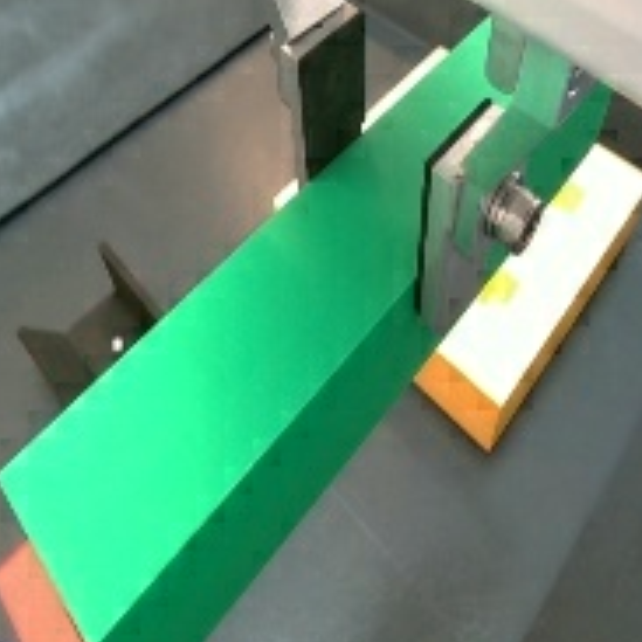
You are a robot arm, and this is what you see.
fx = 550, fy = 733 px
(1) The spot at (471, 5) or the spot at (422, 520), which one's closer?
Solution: the spot at (422, 520)
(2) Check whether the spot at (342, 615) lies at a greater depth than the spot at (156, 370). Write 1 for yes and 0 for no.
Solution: 1
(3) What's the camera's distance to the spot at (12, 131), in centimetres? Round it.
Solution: 56 cm
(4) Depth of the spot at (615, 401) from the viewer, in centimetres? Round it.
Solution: 42 cm
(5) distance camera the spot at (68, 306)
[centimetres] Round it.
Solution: 50 cm
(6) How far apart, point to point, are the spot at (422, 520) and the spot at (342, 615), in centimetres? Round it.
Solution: 8 cm
